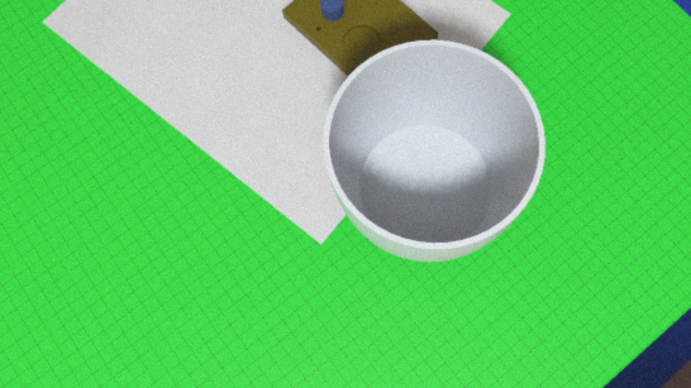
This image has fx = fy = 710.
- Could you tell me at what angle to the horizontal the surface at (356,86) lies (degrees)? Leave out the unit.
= 88
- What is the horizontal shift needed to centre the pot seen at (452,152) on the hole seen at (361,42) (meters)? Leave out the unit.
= 0.134
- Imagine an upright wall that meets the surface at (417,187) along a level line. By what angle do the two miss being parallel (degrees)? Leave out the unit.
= 90
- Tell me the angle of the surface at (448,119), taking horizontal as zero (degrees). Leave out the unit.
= 72
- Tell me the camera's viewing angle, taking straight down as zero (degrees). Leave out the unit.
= 15
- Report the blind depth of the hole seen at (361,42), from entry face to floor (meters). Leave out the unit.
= 0.004
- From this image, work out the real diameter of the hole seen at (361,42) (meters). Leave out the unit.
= 0.032
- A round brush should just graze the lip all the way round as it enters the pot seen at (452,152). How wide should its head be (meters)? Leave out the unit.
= 0.135
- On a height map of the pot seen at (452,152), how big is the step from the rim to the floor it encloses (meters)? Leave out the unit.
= 0.112
